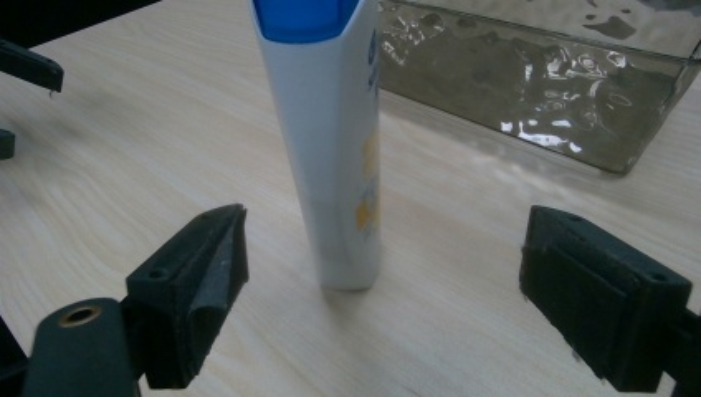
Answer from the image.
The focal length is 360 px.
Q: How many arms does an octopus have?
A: An octopus has eight arms.
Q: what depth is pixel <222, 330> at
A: 17.5 cm.
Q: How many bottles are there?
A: There is one bottle.
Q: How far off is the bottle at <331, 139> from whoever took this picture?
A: 10.4 cm.
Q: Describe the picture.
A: A white bottle with a blue top stands on a light wood-grain table between two dark gripper fingers, with a translucent, textured container behind it.
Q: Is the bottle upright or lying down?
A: Standing upright
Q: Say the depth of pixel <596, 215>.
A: 20.6 cm.
